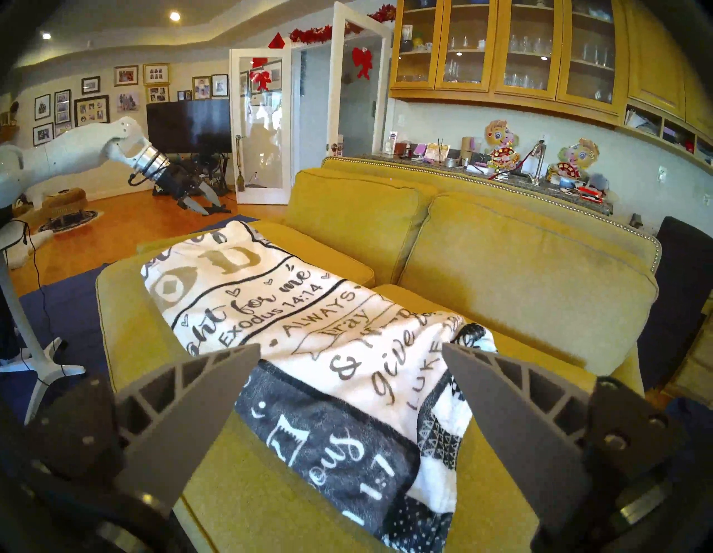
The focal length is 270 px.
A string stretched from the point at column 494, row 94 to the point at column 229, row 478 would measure 2.3 m.
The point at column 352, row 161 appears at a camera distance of 1.2 m.
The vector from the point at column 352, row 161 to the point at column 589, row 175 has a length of 1.7 m.
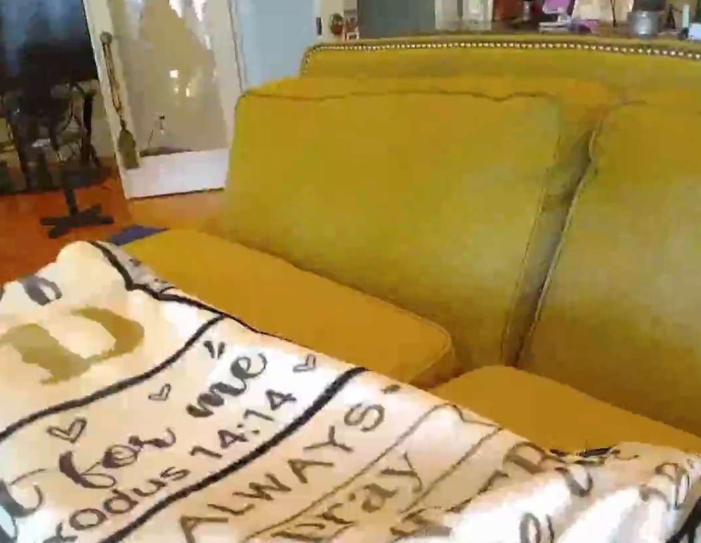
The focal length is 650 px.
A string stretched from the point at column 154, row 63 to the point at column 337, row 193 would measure 3.4 m.
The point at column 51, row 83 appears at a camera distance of 4.2 m.
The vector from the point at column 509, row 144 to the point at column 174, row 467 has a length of 0.6 m.
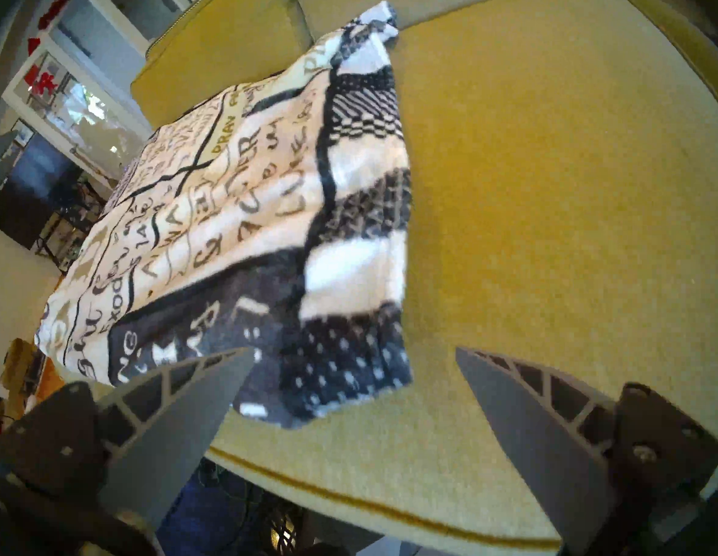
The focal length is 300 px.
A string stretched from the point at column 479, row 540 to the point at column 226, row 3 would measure 1.0 m.
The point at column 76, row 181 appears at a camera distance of 3.0 m.
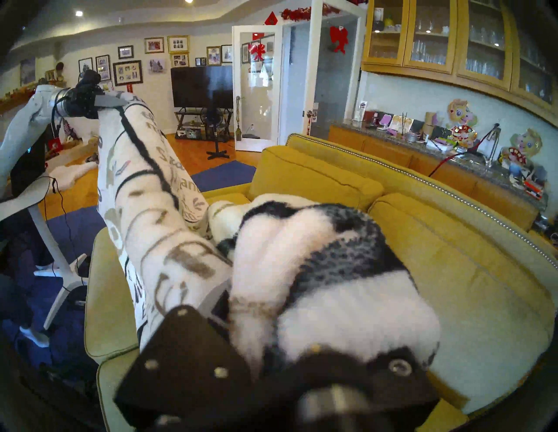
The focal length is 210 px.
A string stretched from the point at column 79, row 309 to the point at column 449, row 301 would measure 1.8 m.
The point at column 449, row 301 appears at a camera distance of 0.4 m.
